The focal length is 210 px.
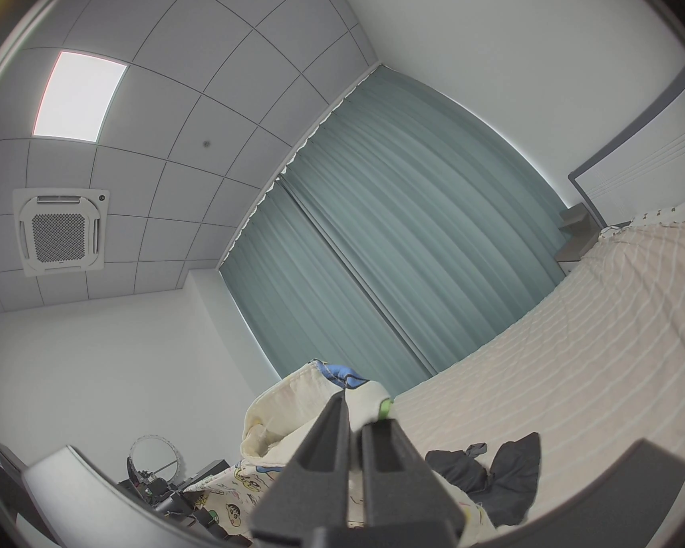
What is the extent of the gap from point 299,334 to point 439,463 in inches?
75.26

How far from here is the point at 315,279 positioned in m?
2.054

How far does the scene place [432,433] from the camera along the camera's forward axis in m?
0.733

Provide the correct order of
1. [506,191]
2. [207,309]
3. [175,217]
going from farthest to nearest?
[207,309] > [175,217] > [506,191]

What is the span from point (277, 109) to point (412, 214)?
1569 millimetres

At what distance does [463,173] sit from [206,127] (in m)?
2.120

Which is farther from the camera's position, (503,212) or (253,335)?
(253,335)

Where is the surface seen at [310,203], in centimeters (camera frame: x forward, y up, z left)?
(205.0, 72.5, 33.2)

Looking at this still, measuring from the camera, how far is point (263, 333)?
2433 mm

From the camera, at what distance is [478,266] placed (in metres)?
1.399

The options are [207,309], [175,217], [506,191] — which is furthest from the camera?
[207,309]

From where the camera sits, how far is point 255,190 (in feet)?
7.340

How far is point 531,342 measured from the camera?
74.1 centimetres

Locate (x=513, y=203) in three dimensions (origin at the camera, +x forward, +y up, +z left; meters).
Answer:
(1.252, 0.559, -1.305)

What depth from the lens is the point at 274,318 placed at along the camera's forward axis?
2.340m

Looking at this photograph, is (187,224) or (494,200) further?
(187,224)

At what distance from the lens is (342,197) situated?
189.0cm

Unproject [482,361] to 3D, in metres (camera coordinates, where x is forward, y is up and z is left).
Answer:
(0.981, -0.497, -0.810)

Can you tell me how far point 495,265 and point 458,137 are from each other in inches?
43.04

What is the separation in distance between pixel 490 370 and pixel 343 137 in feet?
7.388

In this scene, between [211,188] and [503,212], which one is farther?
[211,188]

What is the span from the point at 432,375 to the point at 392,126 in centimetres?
224.3

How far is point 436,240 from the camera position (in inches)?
60.44
